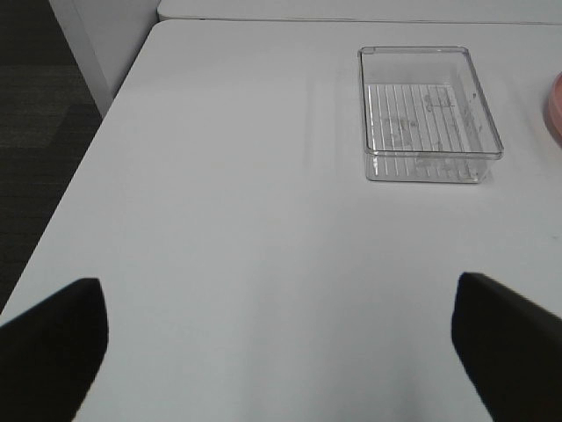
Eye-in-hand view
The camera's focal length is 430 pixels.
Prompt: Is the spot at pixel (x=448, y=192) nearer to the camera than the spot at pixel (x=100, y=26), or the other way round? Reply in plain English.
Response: It's the spot at pixel (x=448, y=192).

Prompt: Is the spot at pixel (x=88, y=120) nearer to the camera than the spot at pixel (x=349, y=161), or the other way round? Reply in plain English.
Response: It's the spot at pixel (x=349, y=161).

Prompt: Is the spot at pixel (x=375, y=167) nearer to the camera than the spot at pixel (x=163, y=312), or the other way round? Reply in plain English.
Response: It's the spot at pixel (x=163, y=312).

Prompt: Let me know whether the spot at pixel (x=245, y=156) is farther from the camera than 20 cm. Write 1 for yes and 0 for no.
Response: 1

